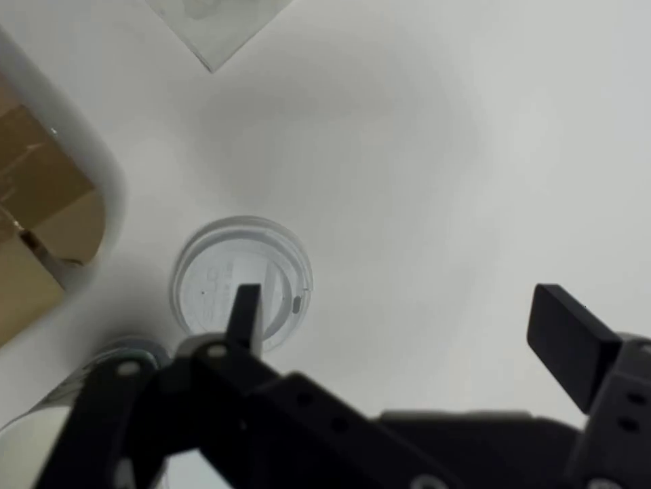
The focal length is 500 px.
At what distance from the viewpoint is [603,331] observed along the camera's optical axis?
0.131 meters

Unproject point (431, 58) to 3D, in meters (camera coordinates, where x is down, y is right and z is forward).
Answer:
(-0.109, 0.062, 0.294)

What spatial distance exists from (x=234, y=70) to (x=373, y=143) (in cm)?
9.2

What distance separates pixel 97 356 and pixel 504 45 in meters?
0.301

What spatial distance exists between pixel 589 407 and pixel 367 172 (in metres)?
0.199

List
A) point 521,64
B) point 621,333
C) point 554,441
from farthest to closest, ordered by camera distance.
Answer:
point 621,333 > point 521,64 > point 554,441

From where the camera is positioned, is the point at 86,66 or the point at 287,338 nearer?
the point at 86,66

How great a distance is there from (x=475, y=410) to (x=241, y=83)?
273 mm

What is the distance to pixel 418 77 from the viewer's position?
0.296 meters

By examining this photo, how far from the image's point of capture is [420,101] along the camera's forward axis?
30.0 centimetres

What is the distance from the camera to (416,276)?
329 millimetres

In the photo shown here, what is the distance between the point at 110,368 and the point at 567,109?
305mm

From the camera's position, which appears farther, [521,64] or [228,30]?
[521,64]

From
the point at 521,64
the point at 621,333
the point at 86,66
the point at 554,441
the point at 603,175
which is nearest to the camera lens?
the point at 554,441

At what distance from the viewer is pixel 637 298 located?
1.164 feet

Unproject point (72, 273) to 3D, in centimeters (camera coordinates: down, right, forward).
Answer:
(1.8, -15.5, 29.8)

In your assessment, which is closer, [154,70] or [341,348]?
[154,70]

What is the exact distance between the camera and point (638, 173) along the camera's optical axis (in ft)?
1.085

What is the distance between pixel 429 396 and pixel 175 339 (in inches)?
7.08

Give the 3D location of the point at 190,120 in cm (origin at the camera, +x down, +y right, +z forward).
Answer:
(-7.2, -7.8, 28.4)

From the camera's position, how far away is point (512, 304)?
343 millimetres

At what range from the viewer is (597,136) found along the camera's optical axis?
32.0 cm

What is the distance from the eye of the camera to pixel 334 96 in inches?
11.51
